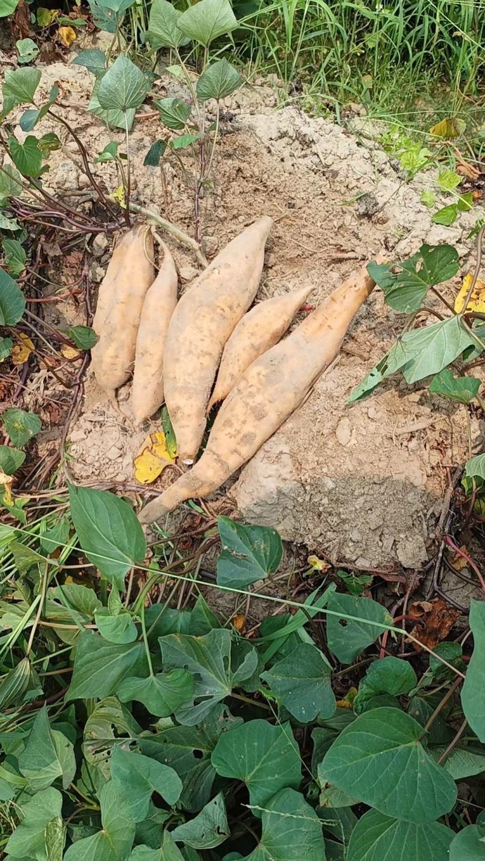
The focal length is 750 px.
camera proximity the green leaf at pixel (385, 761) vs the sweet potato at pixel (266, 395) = The green leaf.
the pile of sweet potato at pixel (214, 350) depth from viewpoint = 30.9 in.
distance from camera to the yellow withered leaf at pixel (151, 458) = 31.5 in.
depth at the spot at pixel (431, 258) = 26.4 in.
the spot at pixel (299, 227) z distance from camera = 32.8 in.
